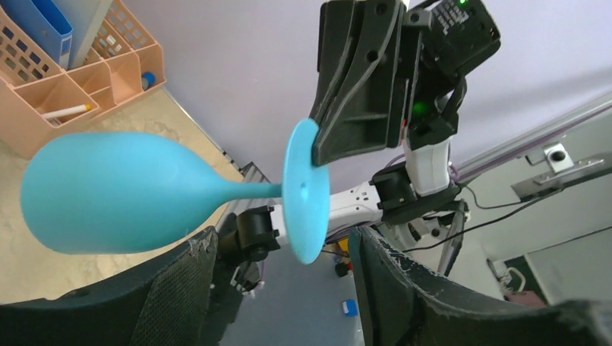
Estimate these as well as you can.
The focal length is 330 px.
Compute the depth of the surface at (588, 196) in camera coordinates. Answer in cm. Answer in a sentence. The z-distance from the camera to the surface at (588, 196) is 238.9 cm.
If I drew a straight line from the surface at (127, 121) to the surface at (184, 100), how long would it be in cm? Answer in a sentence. As the crow flies, the surface at (127, 121) to the surface at (184, 100) is 21.7 cm.
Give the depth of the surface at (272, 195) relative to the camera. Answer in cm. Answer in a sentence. Judging by eye, the surface at (272, 195) is 18.2 cm from the camera.
